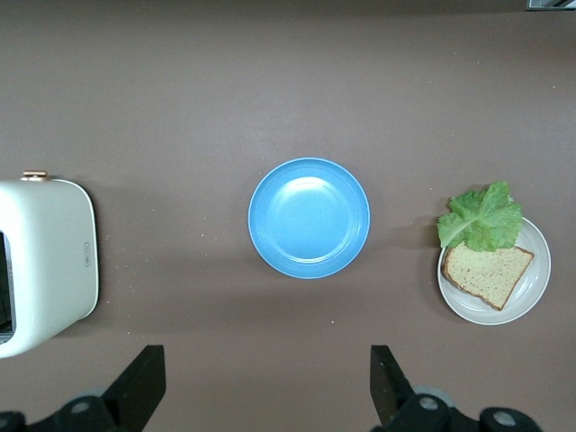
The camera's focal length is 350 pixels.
**If this photo were rotated 90 degrees counterclockwise, would the toaster end up nearer the bottom or top?**
bottom

**To bring the toaster and the gripper together by moving only the toaster, which way should it go in the camera view: right or left?**
right

